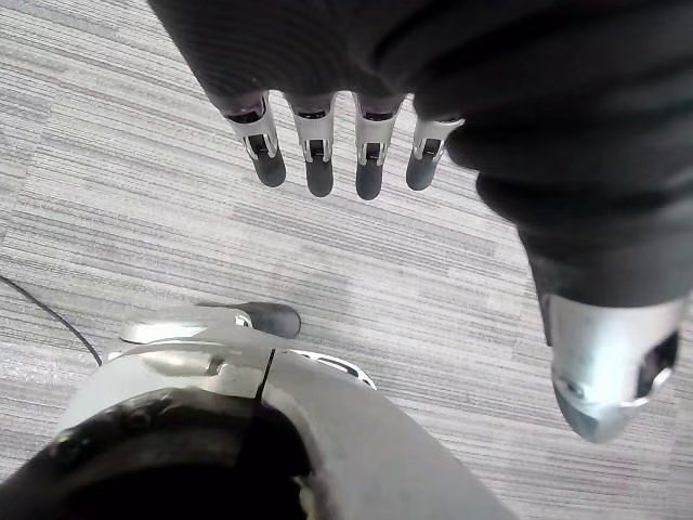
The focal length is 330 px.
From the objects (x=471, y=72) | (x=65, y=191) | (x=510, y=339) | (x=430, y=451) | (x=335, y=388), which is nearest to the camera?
(x=471, y=72)

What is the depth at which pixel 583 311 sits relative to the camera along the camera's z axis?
76 millimetres

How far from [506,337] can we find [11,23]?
3.372 ft

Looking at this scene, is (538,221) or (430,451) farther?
(430,451)

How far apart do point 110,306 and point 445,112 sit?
2.051 ft

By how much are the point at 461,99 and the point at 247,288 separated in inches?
22.07

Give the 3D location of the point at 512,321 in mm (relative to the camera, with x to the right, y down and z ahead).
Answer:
(330, 109, 703)

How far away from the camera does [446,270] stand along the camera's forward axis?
670mm

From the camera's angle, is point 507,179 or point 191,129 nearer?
point 507,179

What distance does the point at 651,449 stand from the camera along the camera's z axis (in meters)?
0.773

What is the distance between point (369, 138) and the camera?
5.68 inches

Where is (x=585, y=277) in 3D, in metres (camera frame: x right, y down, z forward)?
(0.048, 0.002, 0.070)

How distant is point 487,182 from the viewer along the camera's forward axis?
0.075 meters

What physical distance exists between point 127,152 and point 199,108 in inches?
5.34

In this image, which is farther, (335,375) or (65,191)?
(65,191)

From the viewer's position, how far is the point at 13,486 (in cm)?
9.5

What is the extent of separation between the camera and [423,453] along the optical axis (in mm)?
134

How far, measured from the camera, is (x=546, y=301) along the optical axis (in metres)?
0.084

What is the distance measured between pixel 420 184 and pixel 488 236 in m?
0.570

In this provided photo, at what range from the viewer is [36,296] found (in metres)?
0.506

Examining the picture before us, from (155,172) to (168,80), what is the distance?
0.156m

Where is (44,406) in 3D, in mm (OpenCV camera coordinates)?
(-483, 212, 507)

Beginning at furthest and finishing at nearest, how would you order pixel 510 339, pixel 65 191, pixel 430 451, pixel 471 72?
pixel 510 339 → pixel 65 191 → pixel 430 451 → pixel 471 72
